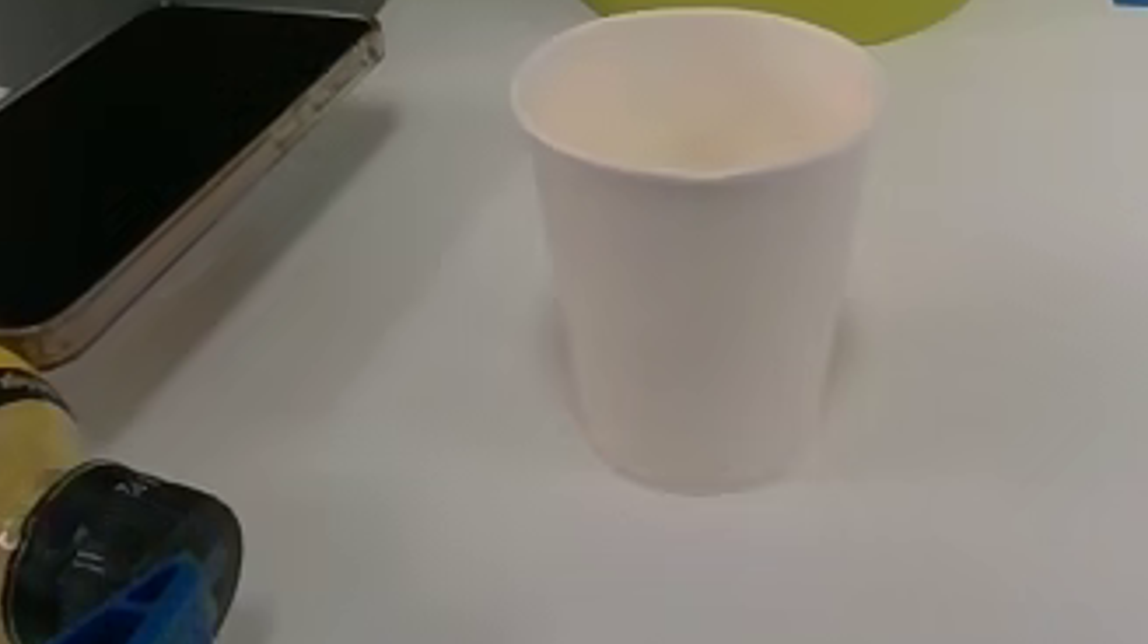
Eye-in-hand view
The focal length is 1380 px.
[INFO] the paper cup at (701, 211) - width: 6 centimetres
[INFO] closer to viewer the paper cup at (701, 211) vs the smartphone: The paper cup
[INFO] the paper cup at (701, 211) estimated length: 10 centimetres
[INFO] the smartphone at (54, 211) to the paper cup at (701, 211) straight line: 16 centimetres
